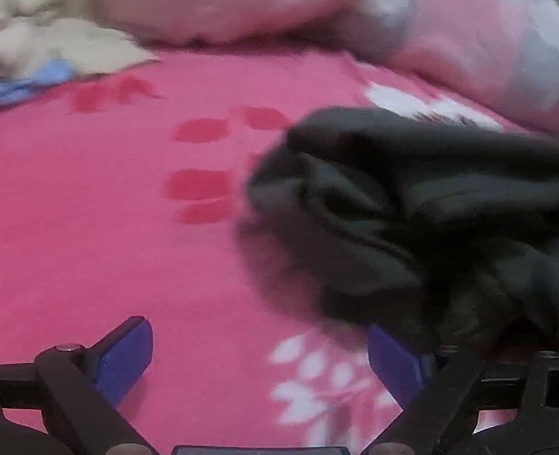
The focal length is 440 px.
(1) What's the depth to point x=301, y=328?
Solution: around 20.1 cm
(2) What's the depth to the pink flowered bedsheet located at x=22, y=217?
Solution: around 23.2 cm
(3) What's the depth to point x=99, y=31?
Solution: around 51.0 cm
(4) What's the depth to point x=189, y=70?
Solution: around 48.1 cm
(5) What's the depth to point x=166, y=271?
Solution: around 21.8 cm
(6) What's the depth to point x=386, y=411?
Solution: around 16.6 cm
